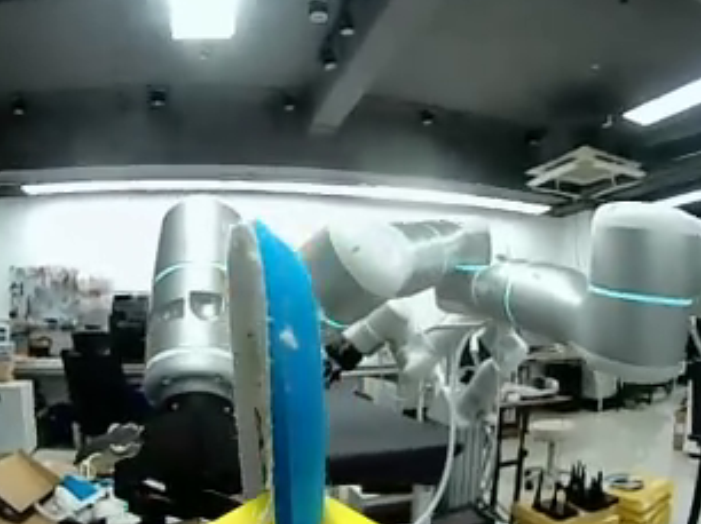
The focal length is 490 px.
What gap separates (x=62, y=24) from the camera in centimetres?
282.8

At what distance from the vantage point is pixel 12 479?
3.721 feet

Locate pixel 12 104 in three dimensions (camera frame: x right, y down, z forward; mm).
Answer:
(-3229, -1688, 3742)

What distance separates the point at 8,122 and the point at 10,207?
3.005ft

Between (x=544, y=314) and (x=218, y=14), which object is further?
(x=218, y=14)

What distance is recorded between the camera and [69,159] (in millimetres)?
4008

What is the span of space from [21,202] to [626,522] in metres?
5.70

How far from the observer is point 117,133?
4.19 m

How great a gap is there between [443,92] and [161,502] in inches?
182.85

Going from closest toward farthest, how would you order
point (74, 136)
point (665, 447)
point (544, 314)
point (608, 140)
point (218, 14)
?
1. point (544, 314)
2. point (218, 14)
3. point (665, 447)
4. point (74, 136)
5. point (608, 140)

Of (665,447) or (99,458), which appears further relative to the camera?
(665,447)

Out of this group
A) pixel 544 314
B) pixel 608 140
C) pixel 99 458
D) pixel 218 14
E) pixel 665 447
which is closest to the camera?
pixel 544 314

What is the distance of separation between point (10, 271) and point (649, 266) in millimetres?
5245

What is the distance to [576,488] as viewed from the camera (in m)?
1.95

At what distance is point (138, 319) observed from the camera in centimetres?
408.3

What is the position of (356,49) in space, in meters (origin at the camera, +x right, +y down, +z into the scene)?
(0.068, -1.469, 3.109)

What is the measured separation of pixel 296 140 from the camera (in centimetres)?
466.0

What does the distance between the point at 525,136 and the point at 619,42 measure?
2134 millimetres

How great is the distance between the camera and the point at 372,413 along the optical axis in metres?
1.86

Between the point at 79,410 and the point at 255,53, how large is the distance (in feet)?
10.14

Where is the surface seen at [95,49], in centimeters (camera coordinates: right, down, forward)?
(-197.9, -179.6, 325.1)

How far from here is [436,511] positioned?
5.732ft

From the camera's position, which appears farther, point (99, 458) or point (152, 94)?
point (152, 94)
